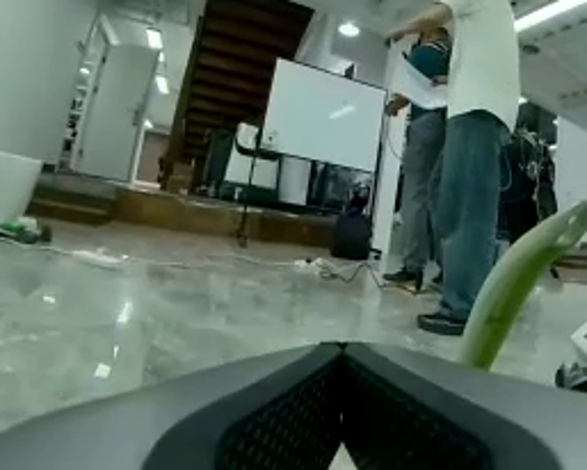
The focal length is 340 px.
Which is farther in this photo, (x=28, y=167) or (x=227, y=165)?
(x=227, y=165)

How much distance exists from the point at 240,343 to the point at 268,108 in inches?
91.34

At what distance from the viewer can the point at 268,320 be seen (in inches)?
44.33

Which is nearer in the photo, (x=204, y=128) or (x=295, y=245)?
(x=295, y=245)

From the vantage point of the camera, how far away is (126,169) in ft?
14.449

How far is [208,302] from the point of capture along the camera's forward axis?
1.215 m

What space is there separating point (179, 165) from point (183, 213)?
158.1cm

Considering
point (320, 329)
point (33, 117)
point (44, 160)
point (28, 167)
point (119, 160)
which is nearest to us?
point (320, 329)

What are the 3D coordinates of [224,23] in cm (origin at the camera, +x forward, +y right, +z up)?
(365.8, -88.2, 250.0)

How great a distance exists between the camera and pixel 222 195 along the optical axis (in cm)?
407.5

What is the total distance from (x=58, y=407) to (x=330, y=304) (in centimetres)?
105.8

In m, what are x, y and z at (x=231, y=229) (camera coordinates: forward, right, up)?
(3.109, -0.554, 0.047)

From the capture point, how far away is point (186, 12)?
12.561ft

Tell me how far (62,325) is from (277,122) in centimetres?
240.3

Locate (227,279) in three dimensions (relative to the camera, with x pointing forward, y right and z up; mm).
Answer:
(1584, -302, -205)

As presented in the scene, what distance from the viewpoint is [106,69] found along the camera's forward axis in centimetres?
421.1

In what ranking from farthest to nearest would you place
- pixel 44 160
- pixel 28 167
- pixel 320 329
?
pixel 44 160 > pixel 28 167 > pixel 320 329

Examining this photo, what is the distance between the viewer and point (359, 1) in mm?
3246

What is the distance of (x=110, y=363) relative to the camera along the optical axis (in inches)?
26.79

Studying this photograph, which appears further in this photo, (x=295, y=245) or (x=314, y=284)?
(x=295, y=245)

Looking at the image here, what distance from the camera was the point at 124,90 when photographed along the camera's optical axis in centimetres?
427.6

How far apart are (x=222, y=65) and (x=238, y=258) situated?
10.280 feet

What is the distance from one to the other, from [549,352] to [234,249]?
199.5 cm
